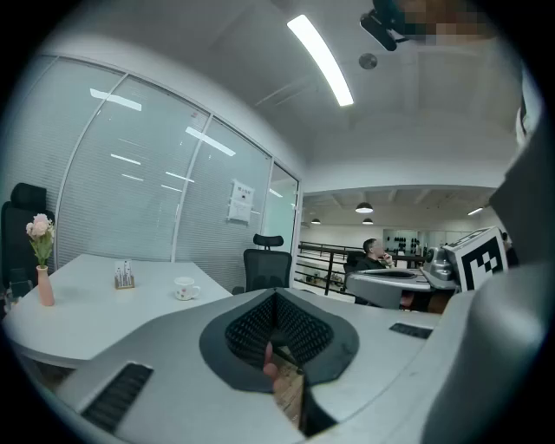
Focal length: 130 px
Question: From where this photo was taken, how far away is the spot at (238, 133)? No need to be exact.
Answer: Approx. 152 cm

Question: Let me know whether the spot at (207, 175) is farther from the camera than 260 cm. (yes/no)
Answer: No

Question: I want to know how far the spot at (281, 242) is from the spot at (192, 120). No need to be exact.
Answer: Approx. 170 cm

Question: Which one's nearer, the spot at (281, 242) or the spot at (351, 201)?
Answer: The spot at (281, 242)

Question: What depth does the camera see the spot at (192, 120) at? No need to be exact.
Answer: Approx. 104 cm

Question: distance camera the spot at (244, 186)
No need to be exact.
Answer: Approx. 164 cm

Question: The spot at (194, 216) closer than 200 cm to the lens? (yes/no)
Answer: Yes

